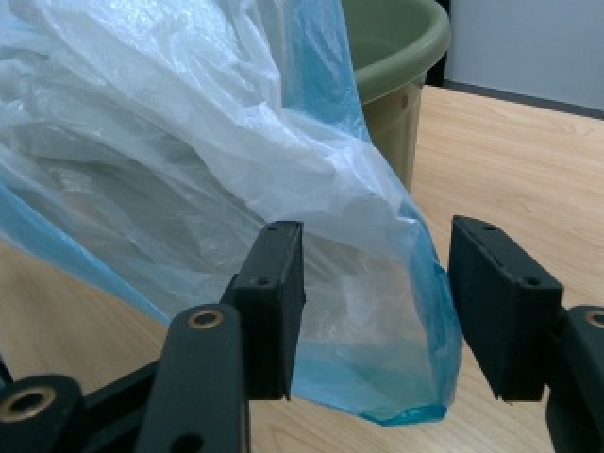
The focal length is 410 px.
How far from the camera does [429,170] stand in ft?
1.427

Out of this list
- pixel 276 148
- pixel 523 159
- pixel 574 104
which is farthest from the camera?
pixel 574 104

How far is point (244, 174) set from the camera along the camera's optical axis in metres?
0.109

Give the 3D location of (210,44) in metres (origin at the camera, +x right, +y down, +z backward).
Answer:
(-0.025, -0.050, -0.116)

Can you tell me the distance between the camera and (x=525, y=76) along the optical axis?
167.2 centimetres

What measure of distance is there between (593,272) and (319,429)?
23.4cm

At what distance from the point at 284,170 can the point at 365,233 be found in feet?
0.085

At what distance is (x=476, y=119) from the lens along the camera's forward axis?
1.657 ft

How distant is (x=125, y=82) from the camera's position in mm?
115

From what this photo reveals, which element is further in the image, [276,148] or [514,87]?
[514,87]

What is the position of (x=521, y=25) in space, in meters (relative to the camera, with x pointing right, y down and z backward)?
(0.893, -0.818, -1.580)

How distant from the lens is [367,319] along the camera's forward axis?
0.369 ft

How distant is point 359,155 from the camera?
0.104 metres

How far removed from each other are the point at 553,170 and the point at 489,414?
0.280 meters

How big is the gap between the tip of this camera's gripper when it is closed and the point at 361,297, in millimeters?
11

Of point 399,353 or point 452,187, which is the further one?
point 452,187

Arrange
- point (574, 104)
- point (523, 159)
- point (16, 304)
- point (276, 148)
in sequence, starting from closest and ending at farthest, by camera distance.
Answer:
1. point (276, 148)
2. point (16, 304)
3. point (523, 159)
4. point (574, 104)

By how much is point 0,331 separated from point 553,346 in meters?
0.415

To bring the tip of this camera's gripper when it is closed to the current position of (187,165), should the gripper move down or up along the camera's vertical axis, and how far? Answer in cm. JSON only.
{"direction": "up", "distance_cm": 2.7}

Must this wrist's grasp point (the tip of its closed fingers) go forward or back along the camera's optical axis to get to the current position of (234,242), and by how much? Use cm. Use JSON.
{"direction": "forward", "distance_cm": 2.1}

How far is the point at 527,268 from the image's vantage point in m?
0.073

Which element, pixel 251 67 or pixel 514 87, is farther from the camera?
pixel 514 87

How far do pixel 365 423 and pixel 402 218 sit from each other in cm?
18.6

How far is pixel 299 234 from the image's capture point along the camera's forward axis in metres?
0.092

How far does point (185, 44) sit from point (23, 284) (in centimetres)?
37.7

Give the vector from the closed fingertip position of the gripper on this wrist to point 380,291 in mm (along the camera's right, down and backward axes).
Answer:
(1, 9, 3)

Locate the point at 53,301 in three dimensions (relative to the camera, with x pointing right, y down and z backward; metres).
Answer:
(-0.214, 0.065, -0.375)
